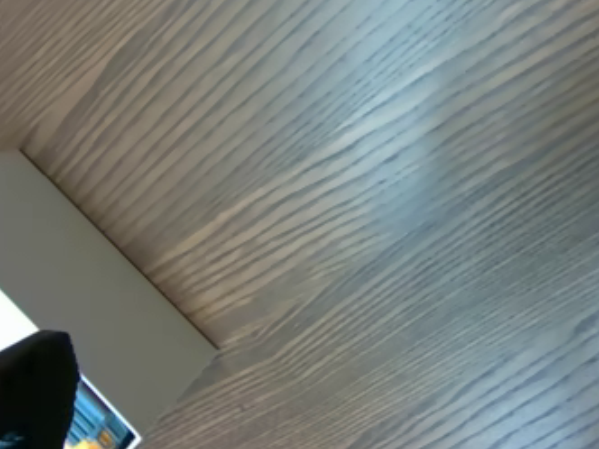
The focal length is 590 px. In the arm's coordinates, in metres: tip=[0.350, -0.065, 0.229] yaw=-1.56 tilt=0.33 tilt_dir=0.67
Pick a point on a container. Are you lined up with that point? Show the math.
Container: pixel (44, 253)
Going straight down, the gripper lands at: (435, 143)
Gap right in the picture ≈ -0.218 m
Gap up in the picture ≈ -0.064 m
Picture right, in the arm's axes = (cos(yaw), sin(yaw)) = (cos(-1.56), sin(-1.56)) = (0.011, -1.000)
Picture up, in the arm's axes = (-sin(yaw), cos(yaw)) = (1.000, 0.011)
Move = gap right × picture right + gap up × picture up = -0.218 × (0.011, -1.000) + (-0.064) × (1.000, 0.011) = (-0.066, 0.217) m
Target = tip + move = (0.350, -0.065) + (-0.066, 0.217) = (0.284, 0.152) m
Length of the move = √((-0.066)² + 0.217²) = 0.227 m
Lined up (within 0.02 m)? 0.227 ≥ 0.02, so no
